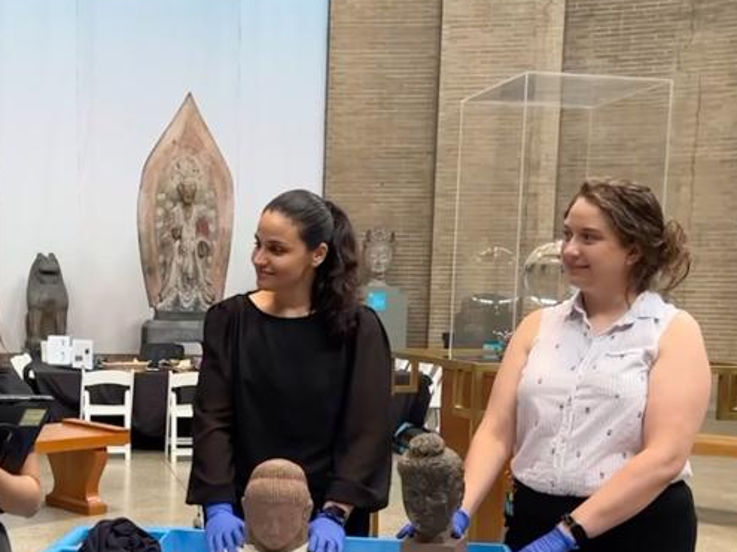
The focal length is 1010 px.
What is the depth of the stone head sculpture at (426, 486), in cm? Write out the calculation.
Endpoints: (429, 432), (432, 541)
Actual span ≈ 21.0 cm
Span in pixels = √((432 - 429)² + (541 - 432)²) = 109 px
Distance from the camera = focal length × actual span / span in pixels = 1010 × 21.0 / 109 = 194.6 cm
